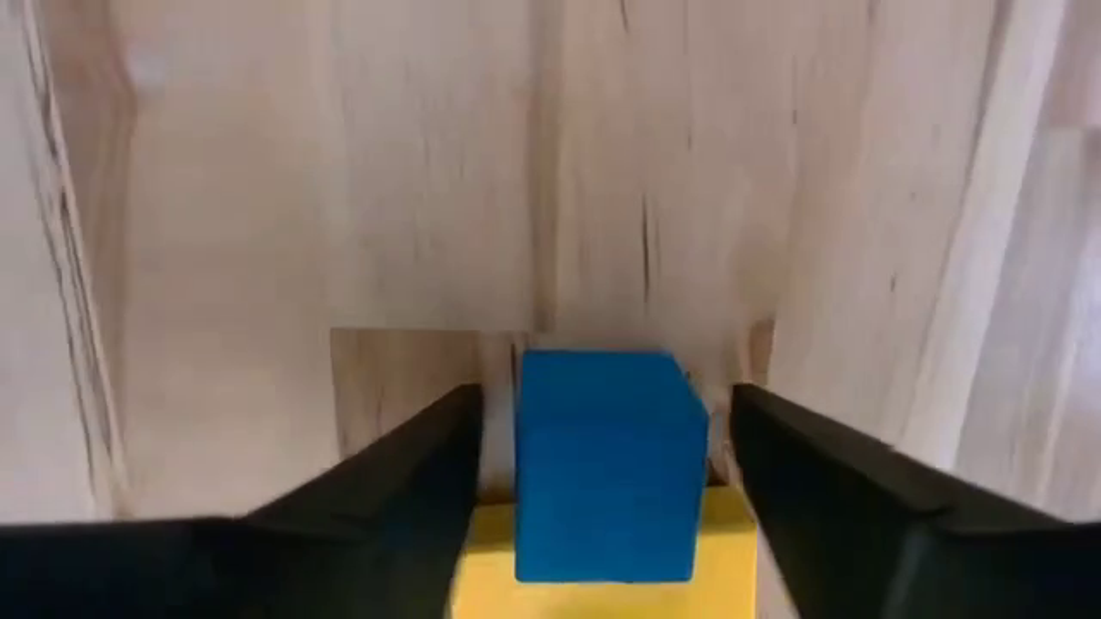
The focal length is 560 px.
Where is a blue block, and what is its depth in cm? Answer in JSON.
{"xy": [609, 413], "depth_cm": 8.5}
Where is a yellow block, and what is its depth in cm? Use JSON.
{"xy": [491, 595], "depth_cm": 11.0}
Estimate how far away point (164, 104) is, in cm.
10.0
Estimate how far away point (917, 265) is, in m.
0.112
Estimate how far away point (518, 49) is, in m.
0.100
